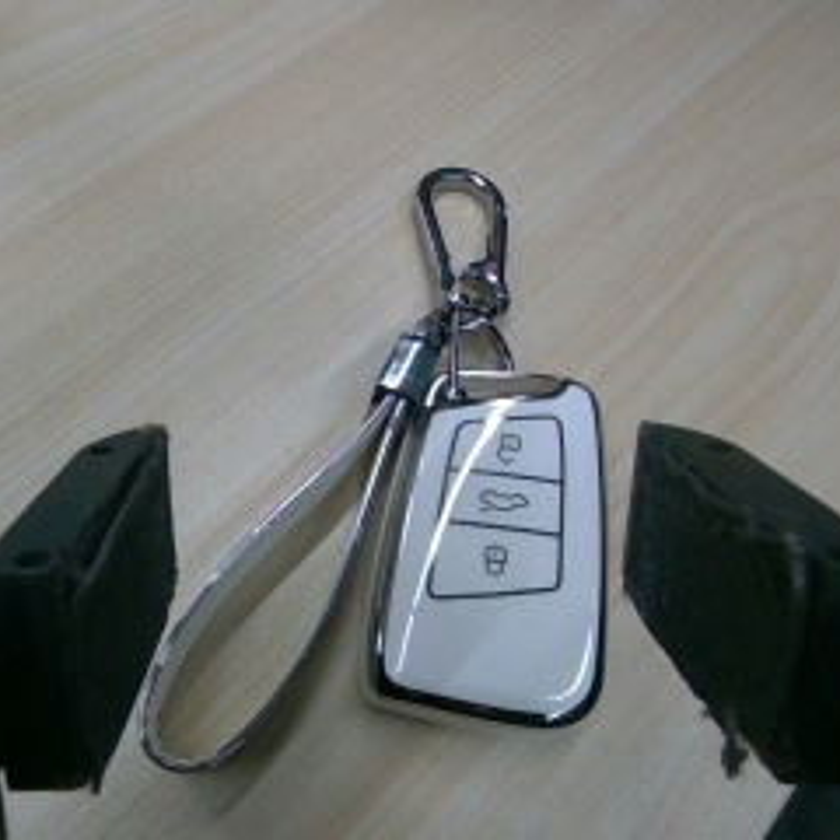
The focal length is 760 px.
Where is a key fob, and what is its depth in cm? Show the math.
Location: (488, 568)
Opposite edges: (478, 714), (510, 376)
Apparent span = √((510 - 478)² + (714 - 376)²) = 340 px
Physical span ≈ 6.3 cm
Depth = focal length × physical span / apparent span = 760 × 6.3 / 340 = 14.1 cm
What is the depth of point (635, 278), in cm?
18.1
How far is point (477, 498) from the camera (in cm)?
13.6
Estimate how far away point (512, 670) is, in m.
0.124
